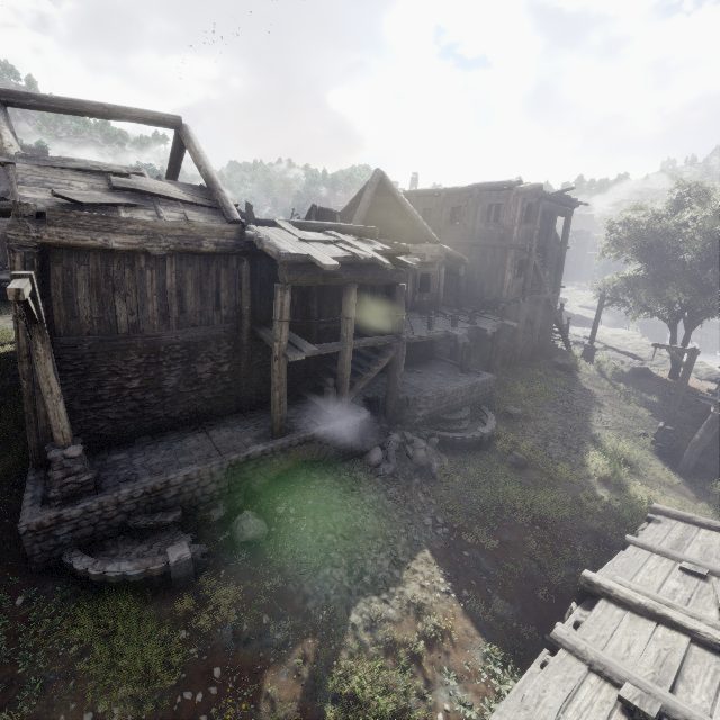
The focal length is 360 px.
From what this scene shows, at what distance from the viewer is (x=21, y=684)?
5.93 m

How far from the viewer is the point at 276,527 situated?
935 cm

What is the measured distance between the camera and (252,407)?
12352mm

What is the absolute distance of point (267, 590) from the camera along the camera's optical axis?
26.1 feet

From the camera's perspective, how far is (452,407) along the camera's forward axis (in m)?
14.9

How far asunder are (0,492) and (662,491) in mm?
20641

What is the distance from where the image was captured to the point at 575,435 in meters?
16.0

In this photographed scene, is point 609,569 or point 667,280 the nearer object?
point 609,569

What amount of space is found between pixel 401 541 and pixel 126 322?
30.1 ft

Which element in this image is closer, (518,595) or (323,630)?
(323,630)

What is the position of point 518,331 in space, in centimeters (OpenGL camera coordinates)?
(924, 168, -2105)

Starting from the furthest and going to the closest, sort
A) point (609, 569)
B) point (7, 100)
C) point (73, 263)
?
point (7, 100)
point (73, 263)
point (609, 569)

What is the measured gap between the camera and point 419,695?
268 inches

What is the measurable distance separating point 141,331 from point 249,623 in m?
7.35

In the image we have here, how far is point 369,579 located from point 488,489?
17.4 feet

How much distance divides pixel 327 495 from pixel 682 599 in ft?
26.3

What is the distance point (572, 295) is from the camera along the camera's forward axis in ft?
216

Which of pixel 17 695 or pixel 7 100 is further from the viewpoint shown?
pixel 7 100

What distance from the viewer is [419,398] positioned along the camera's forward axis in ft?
45.4

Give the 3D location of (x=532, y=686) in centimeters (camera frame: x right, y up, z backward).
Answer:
(254, -481, -529)

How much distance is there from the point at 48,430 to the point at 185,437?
306 cm

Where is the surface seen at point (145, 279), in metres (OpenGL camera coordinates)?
(-5.53, 2.07, -9.28)

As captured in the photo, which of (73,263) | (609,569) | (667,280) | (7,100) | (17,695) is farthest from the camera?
(667,280)
